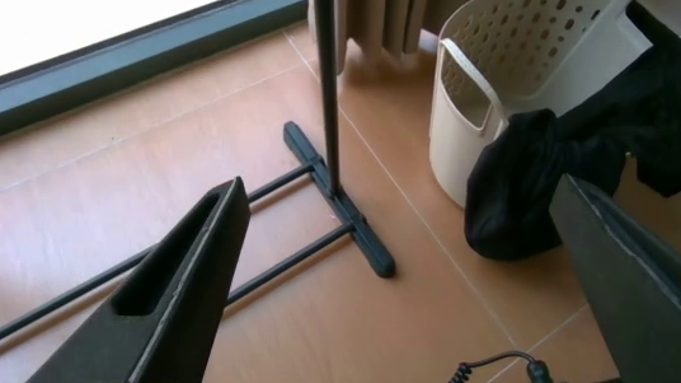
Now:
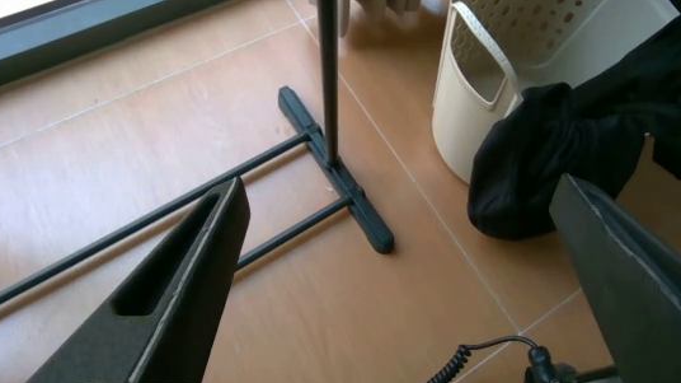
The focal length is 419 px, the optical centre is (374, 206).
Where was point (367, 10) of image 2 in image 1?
[365, 51]
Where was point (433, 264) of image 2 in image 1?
[434, 286]
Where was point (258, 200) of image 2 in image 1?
[264, 228]
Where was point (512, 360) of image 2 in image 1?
[513, 382]
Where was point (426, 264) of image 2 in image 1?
[426, 286]
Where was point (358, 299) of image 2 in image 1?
[361, 322]
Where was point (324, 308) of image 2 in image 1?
[328, 332]
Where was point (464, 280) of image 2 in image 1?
[464, 302]
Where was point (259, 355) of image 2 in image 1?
[264, 379]
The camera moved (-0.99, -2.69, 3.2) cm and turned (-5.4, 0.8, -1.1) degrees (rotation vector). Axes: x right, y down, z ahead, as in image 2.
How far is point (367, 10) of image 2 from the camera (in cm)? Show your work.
Match in image 1: (365, 51)
Lens distortion: small
Corrected for the turn = (365, 51) rotated by (5.4, -0.8, 1.1) degrees = (362, 4)
Disparity in y = 4 - 10 = -6 px, too small to triangulate
Depth ≈ 88.5 cm
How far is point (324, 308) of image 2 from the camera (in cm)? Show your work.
Match in image 1: (328, 332)
Lens distortion: small
Corrected for the turn = (328, 332) rotated by (5.4, -0.8, 1.1) degrees = (321, 289)
Disparity in y = 289 - 308 = -19 px
Pixels from centre = 289 - 206 = 83 px
Depth = (focal length * move down - pixels from centre * move ahead) / disparity = (419 * (-2.69) - 83 * 3.2) / (-19) = (-1127.11 - 265.6) / (-19) = -1392.71 / (-19) = 73.3 cm
